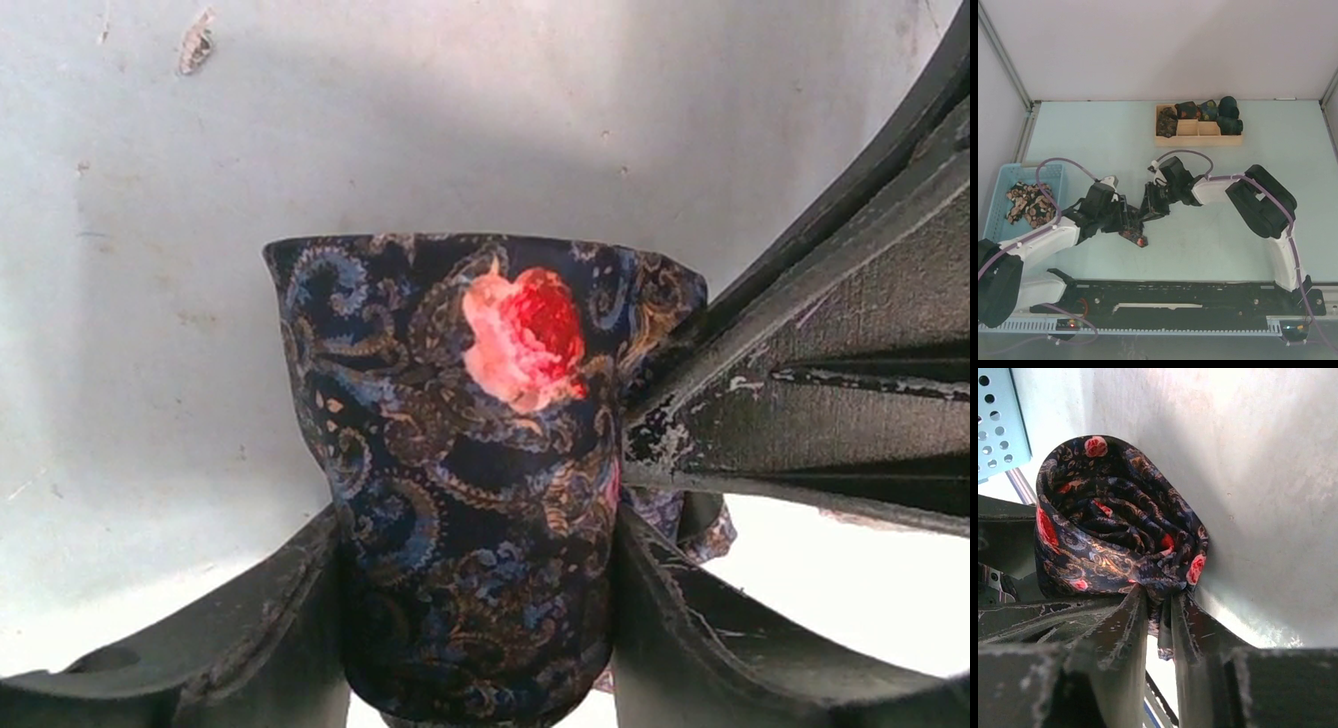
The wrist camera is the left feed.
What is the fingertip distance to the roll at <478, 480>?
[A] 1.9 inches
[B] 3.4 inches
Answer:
A
